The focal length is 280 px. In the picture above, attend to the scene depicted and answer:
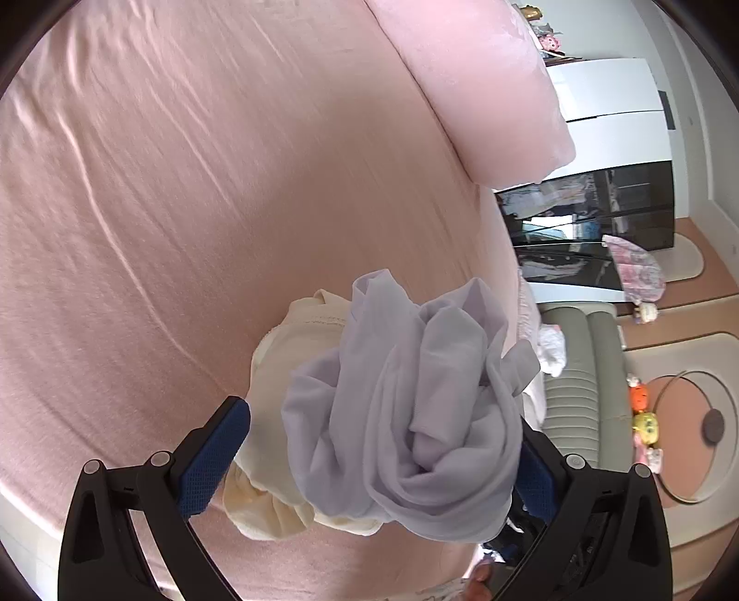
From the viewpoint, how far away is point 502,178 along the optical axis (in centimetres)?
68.2

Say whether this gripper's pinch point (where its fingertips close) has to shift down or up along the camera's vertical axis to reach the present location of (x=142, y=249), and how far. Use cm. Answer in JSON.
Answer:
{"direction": "up", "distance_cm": 6.7}

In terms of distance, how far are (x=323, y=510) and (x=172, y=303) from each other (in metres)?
0.116

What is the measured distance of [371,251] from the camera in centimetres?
25.4

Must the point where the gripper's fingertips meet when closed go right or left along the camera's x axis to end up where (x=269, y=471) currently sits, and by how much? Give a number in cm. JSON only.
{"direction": "left", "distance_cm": 4.0}

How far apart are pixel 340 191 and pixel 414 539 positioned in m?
0.384

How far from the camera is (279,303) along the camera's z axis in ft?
0.566

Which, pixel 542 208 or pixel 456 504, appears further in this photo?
pixel 542 208

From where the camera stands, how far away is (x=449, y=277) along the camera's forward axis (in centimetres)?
39.8

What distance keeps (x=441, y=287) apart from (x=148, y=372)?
34.3cm

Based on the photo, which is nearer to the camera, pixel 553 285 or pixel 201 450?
pixel 201 450

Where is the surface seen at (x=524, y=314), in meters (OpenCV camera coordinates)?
(0.687, -0.004, 1.088)

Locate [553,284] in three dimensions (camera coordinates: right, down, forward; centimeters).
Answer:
(162.0, -26.7, 205.3)

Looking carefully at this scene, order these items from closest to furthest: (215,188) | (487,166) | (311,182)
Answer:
(215,188) < (311,182) < (487,166)

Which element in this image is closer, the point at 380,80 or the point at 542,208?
the point at 380,80

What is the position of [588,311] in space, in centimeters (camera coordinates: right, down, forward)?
(133.9, -2.6, 132.0)

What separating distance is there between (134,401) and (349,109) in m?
0.330

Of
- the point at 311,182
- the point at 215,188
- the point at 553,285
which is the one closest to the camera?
the point at 215,188

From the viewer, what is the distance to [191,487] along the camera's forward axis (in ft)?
0.198

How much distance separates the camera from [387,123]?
1.074 ft

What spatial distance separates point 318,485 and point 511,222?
225.2 centimetres

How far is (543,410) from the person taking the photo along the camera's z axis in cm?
99.1

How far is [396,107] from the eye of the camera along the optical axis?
363 millimetres

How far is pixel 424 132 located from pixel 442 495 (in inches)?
21.91

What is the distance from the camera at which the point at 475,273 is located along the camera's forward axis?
0.535 metres

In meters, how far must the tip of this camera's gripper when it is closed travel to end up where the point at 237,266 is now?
0.099

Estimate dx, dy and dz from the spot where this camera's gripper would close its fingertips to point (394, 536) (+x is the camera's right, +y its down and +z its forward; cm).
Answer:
(3.2, 19.9, 10.5)
